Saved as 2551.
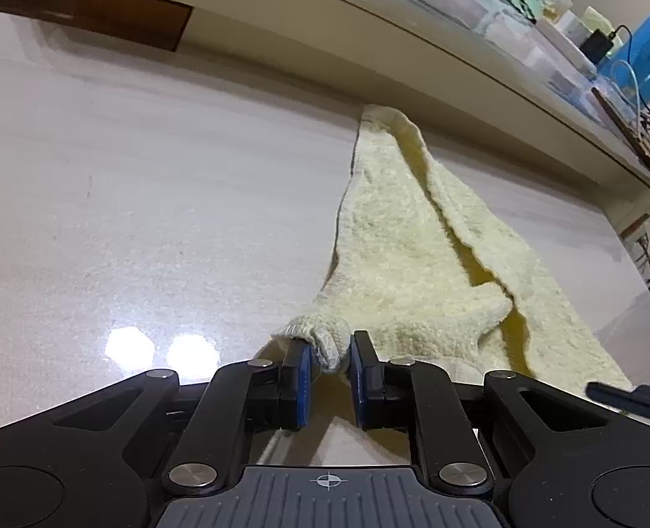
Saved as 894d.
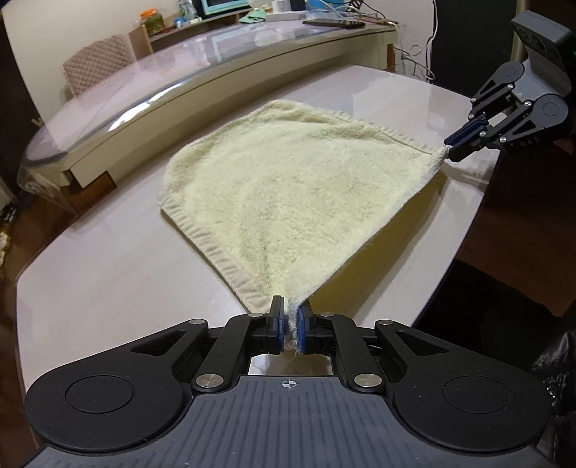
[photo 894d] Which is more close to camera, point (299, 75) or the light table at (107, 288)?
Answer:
light table at (107, 288)
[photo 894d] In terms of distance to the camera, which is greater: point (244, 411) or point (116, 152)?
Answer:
point (116, 152)
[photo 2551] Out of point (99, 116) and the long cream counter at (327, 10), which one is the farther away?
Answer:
long cream counter at (327, 10)
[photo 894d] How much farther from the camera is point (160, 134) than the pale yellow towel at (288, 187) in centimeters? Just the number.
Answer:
10.0
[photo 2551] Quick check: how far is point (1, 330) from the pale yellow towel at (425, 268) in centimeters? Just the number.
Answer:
19.2
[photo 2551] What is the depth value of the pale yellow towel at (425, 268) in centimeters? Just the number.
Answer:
23.1
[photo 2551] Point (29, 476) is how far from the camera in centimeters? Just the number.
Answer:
5.5
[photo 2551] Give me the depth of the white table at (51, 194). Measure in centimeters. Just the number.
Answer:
15.8
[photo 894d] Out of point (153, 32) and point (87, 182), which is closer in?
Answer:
point (87, 182)
